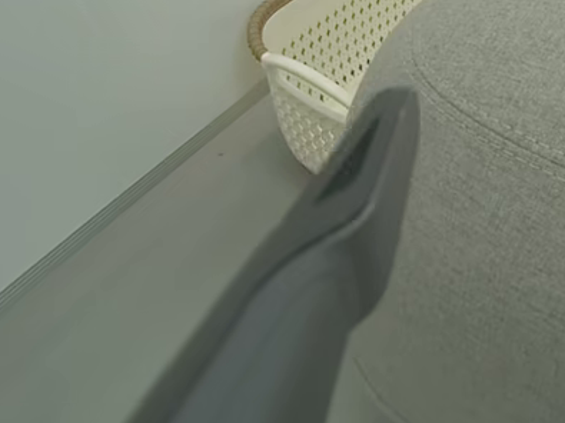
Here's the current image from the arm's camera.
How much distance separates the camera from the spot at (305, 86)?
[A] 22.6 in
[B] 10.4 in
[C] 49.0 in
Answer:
A
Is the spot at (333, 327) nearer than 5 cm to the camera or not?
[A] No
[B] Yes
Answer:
A
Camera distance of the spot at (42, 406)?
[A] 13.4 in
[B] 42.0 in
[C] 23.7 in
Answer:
C
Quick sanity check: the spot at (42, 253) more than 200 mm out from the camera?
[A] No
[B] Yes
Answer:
B
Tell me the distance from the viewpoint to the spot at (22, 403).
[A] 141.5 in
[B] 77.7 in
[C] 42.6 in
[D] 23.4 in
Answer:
D
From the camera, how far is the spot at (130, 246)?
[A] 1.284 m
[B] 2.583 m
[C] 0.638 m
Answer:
C
